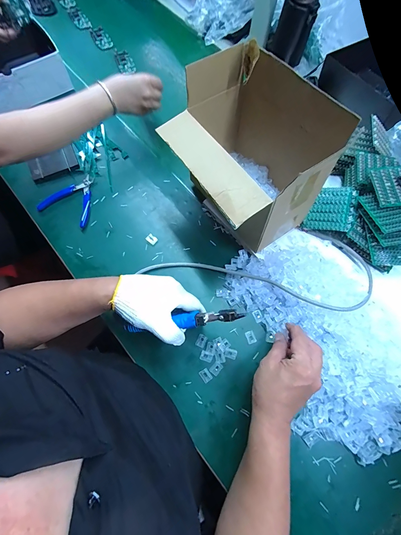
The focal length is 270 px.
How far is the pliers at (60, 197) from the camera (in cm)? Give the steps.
Opposite edges: (37, 206), (90, 205)
True size across the view ≈ 11.2 cm
Size in pixels = √((90 - 37)² + (206 - 205)²) = 53 px
Distance = focal length · true size / size in pixels = 270 · 11.2 / 53 = 57.1 cm
